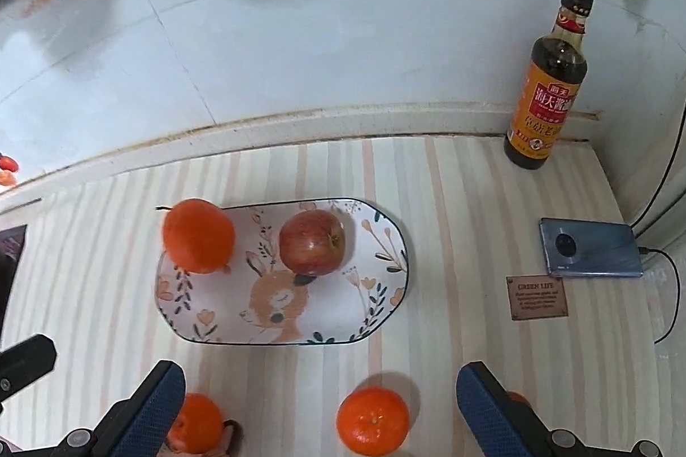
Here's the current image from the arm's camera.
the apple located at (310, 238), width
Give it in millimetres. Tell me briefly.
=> Close to 64 mm.
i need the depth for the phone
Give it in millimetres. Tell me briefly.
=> I'd say 334 mm.
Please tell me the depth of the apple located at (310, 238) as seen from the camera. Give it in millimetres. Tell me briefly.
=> Roughly 324 mm from the viewpoint.
